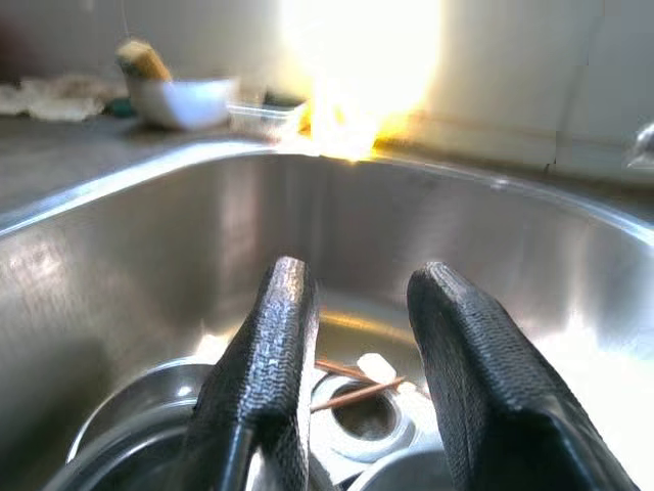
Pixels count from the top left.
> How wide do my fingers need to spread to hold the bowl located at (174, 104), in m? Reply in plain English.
0.056 m
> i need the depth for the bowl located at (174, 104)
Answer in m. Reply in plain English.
Roughly 0.458 m.
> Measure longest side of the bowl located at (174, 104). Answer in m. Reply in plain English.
0.112 m.
